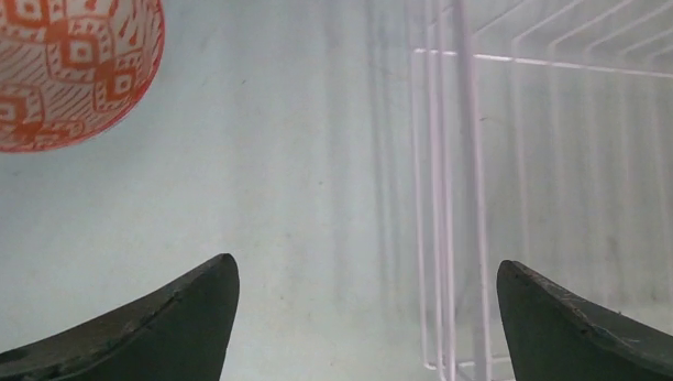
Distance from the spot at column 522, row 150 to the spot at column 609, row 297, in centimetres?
around 13.0 centimeters

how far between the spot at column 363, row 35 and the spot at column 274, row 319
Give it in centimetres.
around 19.5 centimeters

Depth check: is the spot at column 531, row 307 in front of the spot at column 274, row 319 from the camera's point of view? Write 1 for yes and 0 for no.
1

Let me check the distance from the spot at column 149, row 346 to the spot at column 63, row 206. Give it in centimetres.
around 20.5 centimeters

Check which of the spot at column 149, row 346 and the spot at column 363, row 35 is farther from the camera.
the spot at column 363, row 35

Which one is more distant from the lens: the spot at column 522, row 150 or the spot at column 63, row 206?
the spot at column 522, row 150

